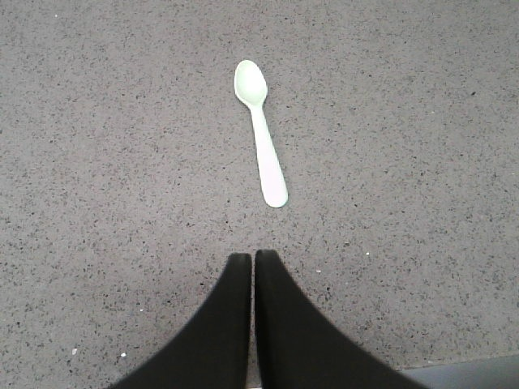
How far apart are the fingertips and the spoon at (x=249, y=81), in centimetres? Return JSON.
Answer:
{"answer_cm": 30.5}
